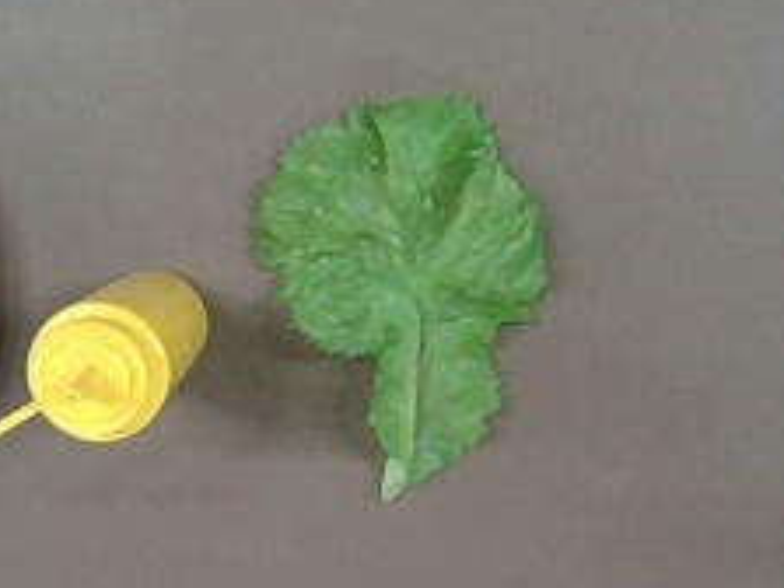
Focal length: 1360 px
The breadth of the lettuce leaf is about 4.3 inches.
